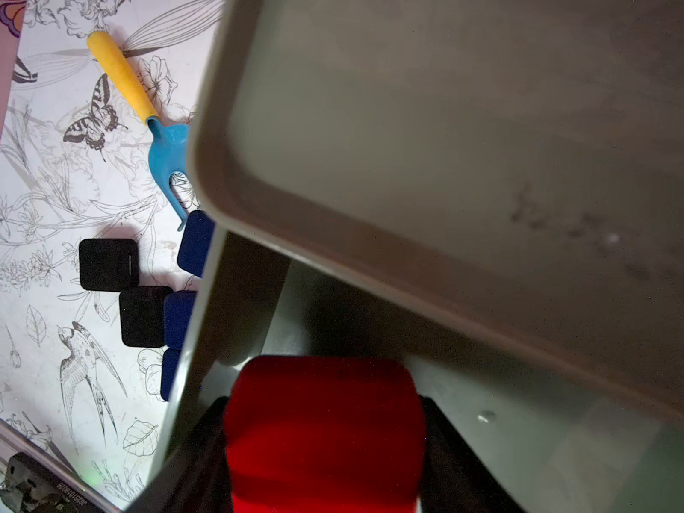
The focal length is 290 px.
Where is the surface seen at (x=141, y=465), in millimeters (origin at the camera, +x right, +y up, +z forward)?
(-238, -231, 333)

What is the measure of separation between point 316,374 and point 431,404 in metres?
0.033

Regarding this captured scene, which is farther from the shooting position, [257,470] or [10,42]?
[10,42]

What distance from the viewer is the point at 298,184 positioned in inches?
2.27

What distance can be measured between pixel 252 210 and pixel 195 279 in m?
0.284

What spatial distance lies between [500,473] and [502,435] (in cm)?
1.5

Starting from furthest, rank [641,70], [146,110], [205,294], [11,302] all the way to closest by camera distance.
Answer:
[11,302], [146,110], [205,294], [641,70]

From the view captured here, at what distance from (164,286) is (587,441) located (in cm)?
34.3

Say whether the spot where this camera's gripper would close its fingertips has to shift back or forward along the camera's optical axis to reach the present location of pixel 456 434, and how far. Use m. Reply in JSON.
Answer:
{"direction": "back", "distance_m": 0.023}

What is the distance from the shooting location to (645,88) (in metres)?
0.047

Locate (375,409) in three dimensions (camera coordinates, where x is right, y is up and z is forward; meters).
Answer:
(0.009, -0.037, 0.076)

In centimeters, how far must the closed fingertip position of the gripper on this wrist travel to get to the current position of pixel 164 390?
27.8

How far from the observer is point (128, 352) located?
1.073 ft

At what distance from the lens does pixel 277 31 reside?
5.6 cm

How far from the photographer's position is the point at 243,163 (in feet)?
0.194

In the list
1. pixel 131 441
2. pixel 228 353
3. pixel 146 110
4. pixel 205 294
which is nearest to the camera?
pixel 205 294

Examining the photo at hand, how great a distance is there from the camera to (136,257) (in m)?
0.310

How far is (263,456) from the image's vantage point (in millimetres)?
72

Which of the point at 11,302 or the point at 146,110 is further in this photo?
the point at 11,302

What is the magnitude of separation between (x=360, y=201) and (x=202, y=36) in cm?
33.2

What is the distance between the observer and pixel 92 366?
33.8cm

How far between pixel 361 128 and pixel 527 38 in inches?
1.20

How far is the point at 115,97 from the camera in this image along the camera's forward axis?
0.304m

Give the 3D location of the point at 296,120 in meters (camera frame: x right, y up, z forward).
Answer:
(-0.009, 0.026, 0.057)

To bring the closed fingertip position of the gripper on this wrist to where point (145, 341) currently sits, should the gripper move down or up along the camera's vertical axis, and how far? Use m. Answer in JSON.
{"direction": "down", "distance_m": 0.035}

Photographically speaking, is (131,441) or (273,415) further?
(131,441)

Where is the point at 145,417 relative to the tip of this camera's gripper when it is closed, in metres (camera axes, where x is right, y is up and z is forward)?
(-0.226, -0.126, 0.232)
